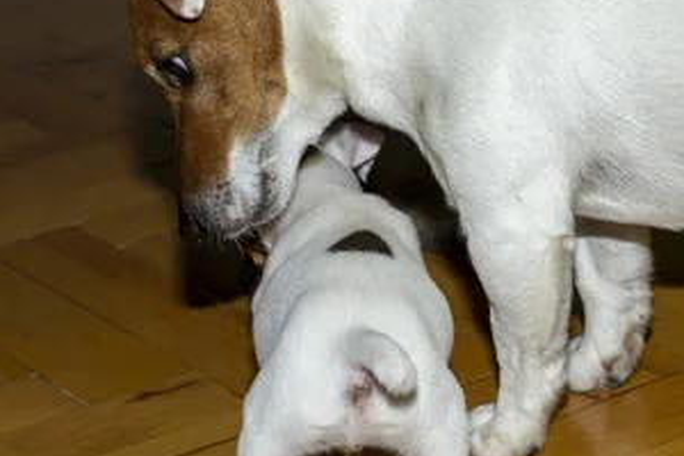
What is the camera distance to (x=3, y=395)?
288cm

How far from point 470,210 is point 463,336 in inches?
21.7

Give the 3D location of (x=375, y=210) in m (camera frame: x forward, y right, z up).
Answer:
(2.52, 0.04, 0.02)

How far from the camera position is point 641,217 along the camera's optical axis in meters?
2.49

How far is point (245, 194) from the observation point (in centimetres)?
257

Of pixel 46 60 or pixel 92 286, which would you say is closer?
pixel 92 286

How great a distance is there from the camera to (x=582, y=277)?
275 cm

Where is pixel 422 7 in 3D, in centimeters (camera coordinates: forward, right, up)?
(244, 10, 26)

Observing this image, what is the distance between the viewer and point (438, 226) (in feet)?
10.9

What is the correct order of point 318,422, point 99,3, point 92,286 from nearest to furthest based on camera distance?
point 318,422
point 92,286
point 99,3

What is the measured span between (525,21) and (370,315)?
0.40 m

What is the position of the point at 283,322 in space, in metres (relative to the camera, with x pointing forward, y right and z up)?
(2.32, -0.07, -0.11)

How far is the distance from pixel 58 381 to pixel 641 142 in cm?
98

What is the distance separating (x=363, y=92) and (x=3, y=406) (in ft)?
2.33

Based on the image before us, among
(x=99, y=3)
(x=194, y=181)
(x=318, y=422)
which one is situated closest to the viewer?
(x=318, y=422)

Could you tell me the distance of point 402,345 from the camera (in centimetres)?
220

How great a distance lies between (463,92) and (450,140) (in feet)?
0.21

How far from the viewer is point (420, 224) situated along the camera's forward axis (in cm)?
333

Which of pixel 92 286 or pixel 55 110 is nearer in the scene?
pixel 92 286

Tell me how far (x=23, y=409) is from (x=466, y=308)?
0.66 metres

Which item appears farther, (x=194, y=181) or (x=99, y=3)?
(x=99, y=3)

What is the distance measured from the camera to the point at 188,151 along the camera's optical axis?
102 inches

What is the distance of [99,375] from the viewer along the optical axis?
2.92 metres
